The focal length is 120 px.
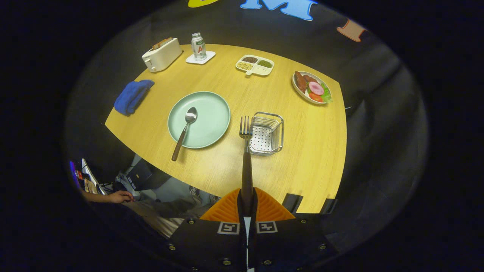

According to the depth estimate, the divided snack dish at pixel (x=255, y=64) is 0.450 m from the camera.
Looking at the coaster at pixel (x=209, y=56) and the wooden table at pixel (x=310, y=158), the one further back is the coaster.
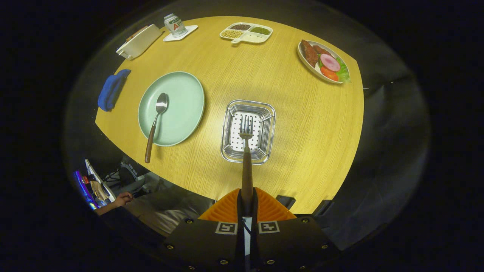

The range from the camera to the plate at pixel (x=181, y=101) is 0.265 m.
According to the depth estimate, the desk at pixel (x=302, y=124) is 0.274 m from the camera.
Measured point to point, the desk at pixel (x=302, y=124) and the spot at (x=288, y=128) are 0.041 m apart.
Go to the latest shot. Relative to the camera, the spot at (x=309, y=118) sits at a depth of 0.273 m.
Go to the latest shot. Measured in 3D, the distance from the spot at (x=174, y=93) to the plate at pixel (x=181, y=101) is 0.042 m.
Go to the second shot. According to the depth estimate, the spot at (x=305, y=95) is 0.272 m from the camera.
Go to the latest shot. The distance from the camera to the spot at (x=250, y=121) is 0.262 m.
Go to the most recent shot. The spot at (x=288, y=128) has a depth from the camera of 0.274 m.
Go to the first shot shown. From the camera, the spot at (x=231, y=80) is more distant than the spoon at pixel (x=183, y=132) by 0.111 m.
